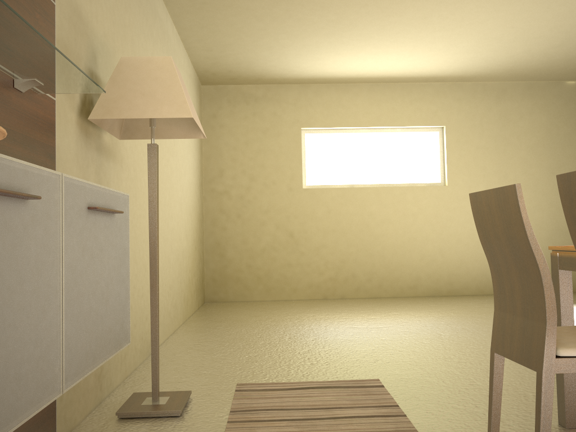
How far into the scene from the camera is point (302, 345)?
395cm

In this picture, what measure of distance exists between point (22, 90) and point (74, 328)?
94cm

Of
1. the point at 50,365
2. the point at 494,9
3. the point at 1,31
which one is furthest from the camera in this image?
the point at 494,9

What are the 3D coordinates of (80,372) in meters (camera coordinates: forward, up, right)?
(1.38, -0.43, -0.58)

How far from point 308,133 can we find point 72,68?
552cm

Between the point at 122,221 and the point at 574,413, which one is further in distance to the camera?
the point at 574,413

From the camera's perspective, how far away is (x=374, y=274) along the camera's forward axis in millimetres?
6873

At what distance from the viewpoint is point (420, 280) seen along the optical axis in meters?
6.89

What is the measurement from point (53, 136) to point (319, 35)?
3853mm

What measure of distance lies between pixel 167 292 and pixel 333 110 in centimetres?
374

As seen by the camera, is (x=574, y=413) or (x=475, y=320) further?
(x=475, y=320)

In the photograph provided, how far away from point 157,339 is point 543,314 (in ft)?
5.88

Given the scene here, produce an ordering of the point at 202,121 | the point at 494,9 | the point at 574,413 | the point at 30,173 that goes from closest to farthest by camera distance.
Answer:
the point at 30,173 → the point at 574,413 → the point at 494,9 → the point at 202,121

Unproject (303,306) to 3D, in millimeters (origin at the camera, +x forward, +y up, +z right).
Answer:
(6224, -1126, 193)

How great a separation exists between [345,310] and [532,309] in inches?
164

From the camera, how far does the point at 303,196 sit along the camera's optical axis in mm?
6889

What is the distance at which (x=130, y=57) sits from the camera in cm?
251

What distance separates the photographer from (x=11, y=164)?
104 cm

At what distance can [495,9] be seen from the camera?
15.7 ft

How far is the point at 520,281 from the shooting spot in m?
1.78

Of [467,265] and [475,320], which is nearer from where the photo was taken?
[475,320]

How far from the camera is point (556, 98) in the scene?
7071mm

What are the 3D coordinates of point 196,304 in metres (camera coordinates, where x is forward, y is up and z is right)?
(5.99, -1.06, -1.10)
